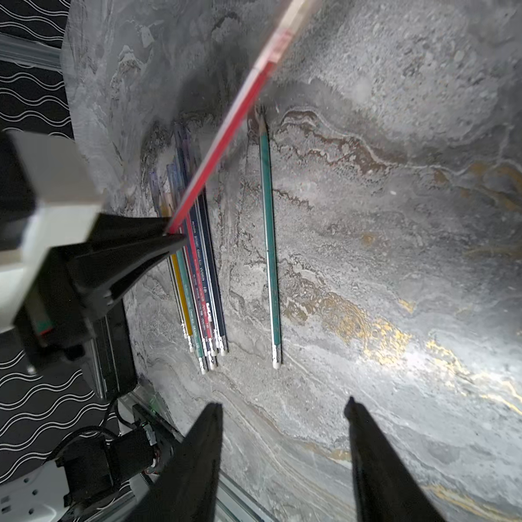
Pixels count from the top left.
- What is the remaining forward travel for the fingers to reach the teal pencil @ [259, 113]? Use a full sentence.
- Along where the gripper points, the separation between its tips and the teal pencil @ [259, 113] is 17.4 cm.
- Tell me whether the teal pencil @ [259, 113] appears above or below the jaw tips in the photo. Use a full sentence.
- The teal pencil @ [259, 113] appears above the jaw tips in the photo.
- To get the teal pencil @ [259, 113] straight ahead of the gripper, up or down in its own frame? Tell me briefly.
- Go up.
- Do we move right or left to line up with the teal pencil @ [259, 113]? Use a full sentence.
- Relative to the gripper, the teal pencil @ [259, 113] is on the left.
